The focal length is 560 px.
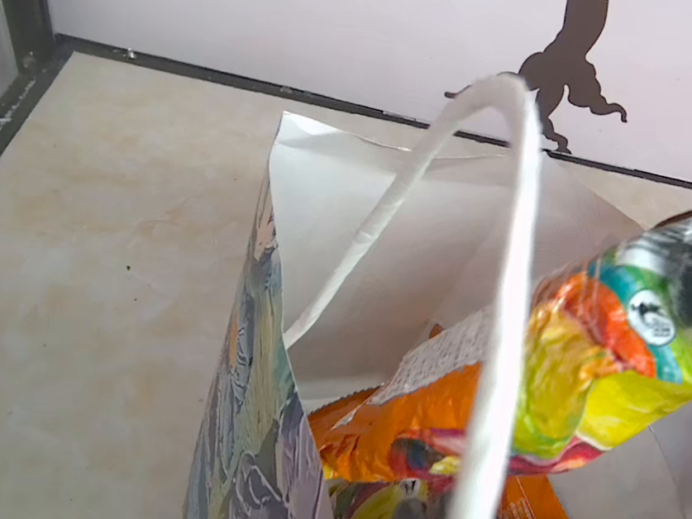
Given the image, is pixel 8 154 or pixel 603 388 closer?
pixel 603 388

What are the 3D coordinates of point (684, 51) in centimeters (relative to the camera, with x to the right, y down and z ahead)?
(42.2, -24.2, 62.0)

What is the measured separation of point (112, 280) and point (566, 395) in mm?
411

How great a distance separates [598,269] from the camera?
0.371ft

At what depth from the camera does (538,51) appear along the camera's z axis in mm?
631

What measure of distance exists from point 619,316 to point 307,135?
4.52 inches

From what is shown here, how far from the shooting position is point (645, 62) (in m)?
0.632

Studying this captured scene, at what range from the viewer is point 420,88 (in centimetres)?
66.7

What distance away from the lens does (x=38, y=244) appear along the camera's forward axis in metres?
0.469

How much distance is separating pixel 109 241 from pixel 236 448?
1.127 feet

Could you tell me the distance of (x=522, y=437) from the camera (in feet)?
0.404

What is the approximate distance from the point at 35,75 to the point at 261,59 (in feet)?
0.750

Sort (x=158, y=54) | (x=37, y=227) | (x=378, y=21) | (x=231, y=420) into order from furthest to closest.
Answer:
1. (x=158, y=54)
2. (x=378, y=21)
3. (x=37, y=227)
4. (x=231, y=420)

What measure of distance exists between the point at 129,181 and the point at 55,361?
170 millimetres

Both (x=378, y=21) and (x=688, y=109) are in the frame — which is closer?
(x=378, y=21)

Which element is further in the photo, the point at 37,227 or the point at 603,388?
the point at 37,227

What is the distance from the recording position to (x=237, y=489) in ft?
0.587

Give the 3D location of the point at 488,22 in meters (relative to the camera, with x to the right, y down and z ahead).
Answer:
(0.167, -0.258, 0.607)

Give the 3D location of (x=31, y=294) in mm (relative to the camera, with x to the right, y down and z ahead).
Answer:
(-223, 21, 443)

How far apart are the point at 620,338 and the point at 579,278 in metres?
0.015

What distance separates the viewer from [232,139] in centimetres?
58.0

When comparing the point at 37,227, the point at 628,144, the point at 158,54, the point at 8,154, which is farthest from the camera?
the point at 628,144

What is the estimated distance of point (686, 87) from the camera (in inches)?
25.69
